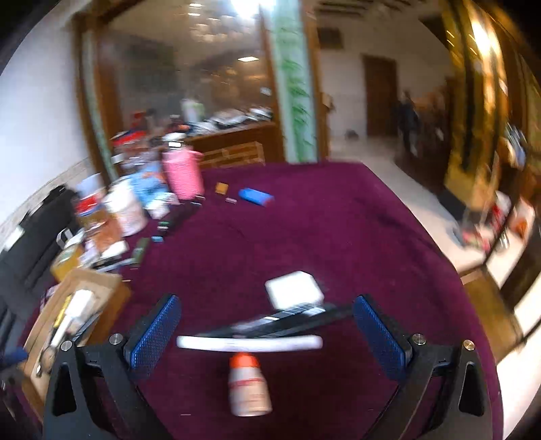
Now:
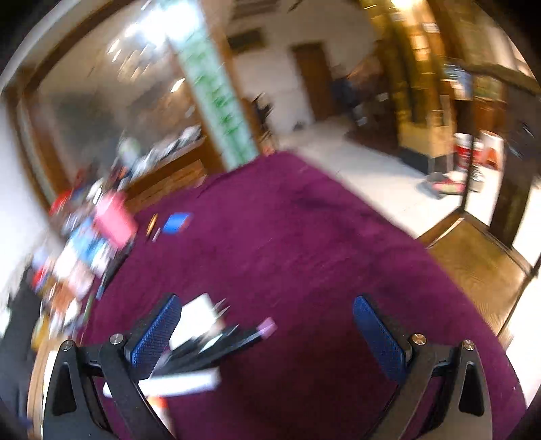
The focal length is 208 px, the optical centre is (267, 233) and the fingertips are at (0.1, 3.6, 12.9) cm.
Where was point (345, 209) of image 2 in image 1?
[412, 234]
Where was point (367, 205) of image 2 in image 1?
[431, 239]
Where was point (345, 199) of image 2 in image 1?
[415, 226]
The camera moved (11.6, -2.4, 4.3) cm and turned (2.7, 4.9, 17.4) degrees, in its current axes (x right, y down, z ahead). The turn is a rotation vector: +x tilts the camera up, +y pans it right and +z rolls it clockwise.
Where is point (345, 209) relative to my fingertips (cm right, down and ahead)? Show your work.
Same point in image 1: (412, 234)
Lens distortion: too large to triangulate
Estimated depth ≈ 27.8 cm
Right of the camera ≈ 11.0 cm
Down from the camera ≈ -3.4 cm
From the fingertips = (right, down, depth) - fingertips = (11.0, -3.4, 27.8) - (0.1, 3.6, 12.9) = (10.9, -7.0, 14.9) cm
Between the fingers? no
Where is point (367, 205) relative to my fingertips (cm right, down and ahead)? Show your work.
Same point in image 1: (431, 239)
Lens distortion: too large to triangulate
Estimated depth ≈ 26.7 cm
Right of the camera ≈ 14.2 cm
Down from the camera ≈ -3.9 cm
From the fingertips = (right, down, depth) - fingertips = (14.2, -3.9, 26.7) - (0.1, 3.6, 12.9) = (14.1, -7.5, 13.8) cm
Between the fingers? no
